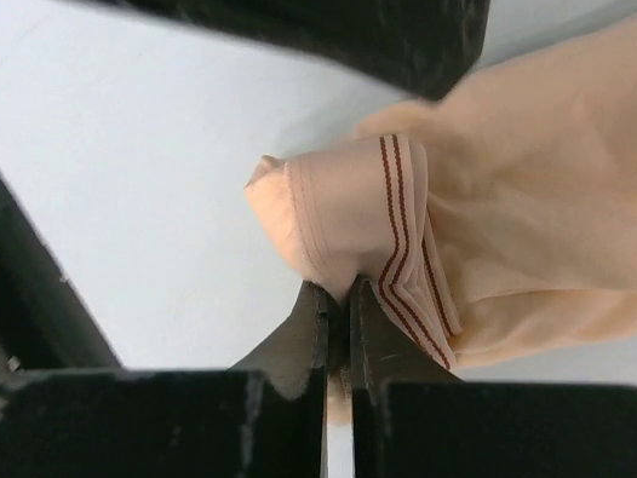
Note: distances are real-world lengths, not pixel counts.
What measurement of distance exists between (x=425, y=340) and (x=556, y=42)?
10.2 centimetres

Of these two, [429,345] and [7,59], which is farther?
[7,59]

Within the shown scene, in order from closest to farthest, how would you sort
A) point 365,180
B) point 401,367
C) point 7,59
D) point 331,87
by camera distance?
point 401,367
point 365,180
point 331,87
point 7,59

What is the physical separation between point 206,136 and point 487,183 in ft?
0.320

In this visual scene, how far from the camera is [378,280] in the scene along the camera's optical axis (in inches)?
5.38

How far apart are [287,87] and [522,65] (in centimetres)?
7.5

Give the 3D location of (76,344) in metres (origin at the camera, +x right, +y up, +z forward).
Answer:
(-0.097, -0.043, 0.196)

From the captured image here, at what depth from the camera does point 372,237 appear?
0.132m

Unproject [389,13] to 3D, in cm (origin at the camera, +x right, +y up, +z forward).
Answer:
(1.0, 3.2, 6.6)

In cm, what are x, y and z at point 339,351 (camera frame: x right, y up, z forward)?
(0.5, -2.3, 9.9)

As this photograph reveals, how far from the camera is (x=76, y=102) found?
177mm

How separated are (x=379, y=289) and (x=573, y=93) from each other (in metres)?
0.082

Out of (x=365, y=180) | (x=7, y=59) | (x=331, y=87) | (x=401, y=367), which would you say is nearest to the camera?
(x=401, y=367)

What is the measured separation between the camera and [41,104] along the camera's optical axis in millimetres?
179

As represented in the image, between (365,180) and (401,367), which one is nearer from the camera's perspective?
(401,367)

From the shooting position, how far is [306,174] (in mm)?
130

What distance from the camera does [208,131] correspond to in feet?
0.555

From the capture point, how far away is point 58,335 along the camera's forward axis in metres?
0.198

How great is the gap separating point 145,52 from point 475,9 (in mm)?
132

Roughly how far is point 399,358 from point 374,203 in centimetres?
5.7

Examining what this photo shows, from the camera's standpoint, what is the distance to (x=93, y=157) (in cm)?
17.9

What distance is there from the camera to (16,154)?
0.606ft
